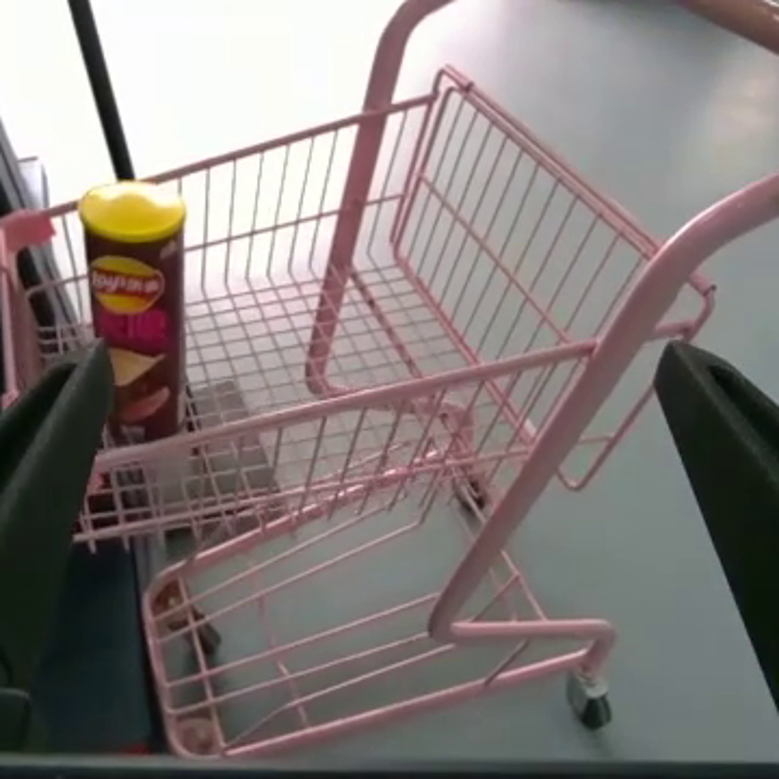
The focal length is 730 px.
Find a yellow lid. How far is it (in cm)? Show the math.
Pixel: (128, 208)
Opposite edges: (78, 212), (185, 212)
Span in the image = 185 - 78 = 107 px
True span: about 6.7 cm
Depth = focal length * true span / span in the image = 730 * 6.7 / 107 = 45.7 cm
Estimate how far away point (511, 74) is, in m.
2.55
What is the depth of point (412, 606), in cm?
111.2
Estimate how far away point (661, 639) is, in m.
1.10
